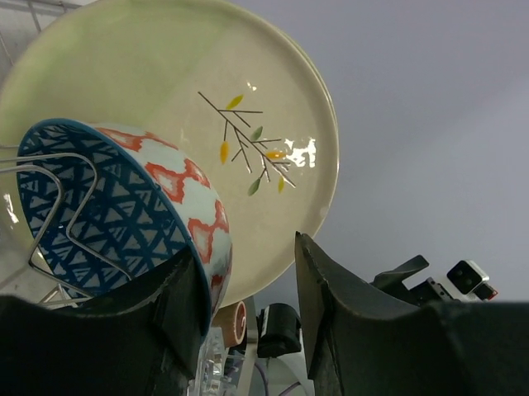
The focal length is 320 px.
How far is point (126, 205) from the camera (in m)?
0.167
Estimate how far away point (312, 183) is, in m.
0.240
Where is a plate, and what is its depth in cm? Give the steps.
Position in the image: (199, 73)
Edge pixels: (53, 24), (322, 219)
Size in the image = √((322 − 53)² + (219 − 24)²) = 332 px
Real size ≈ 20.2 cm
Distance from the camera = focal length × real size ÷ size in the image = 320 × 20.2 ÷ 332 = 19.5 cm
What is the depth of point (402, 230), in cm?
78.2
